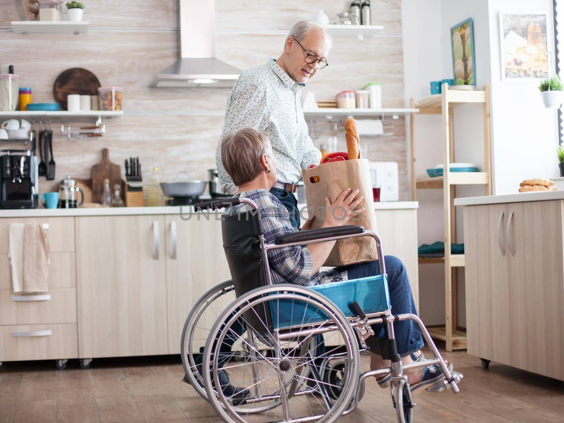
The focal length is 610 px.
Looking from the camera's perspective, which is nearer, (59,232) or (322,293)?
(322,293)

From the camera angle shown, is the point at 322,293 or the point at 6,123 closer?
the point at 322,293

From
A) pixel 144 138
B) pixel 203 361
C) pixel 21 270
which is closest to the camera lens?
pixel 203 361

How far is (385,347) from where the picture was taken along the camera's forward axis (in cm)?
187

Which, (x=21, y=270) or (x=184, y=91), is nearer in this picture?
(x=21, y=270)

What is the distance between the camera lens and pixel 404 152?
423 cm

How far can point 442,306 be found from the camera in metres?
4.21

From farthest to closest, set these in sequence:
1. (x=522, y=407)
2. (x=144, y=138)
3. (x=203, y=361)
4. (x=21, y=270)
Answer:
1. (x=144, y=138)
2. (x=21, y=270)
3. (x=522, y=407)
4. (x=203, y=361)

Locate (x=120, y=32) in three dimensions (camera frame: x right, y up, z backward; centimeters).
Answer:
(-104, 115, -390)

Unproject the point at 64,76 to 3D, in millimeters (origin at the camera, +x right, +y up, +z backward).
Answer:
(-1374, 849, -3816)

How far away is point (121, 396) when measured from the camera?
2.65 metres

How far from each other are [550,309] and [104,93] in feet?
9.05

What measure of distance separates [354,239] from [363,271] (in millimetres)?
122

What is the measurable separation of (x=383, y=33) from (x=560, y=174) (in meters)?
1.53

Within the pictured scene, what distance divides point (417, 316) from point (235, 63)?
8.59ft

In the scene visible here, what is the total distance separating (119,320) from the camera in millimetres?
3324

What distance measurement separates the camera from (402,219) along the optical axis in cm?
358

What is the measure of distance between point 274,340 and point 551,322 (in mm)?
1338

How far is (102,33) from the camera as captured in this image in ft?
12.7

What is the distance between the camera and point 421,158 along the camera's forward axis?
13.9 ft

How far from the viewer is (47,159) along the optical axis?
3768 mm

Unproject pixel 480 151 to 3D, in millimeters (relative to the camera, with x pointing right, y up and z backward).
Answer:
(1239, 373, -3833)

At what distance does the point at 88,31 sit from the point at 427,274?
2760mm
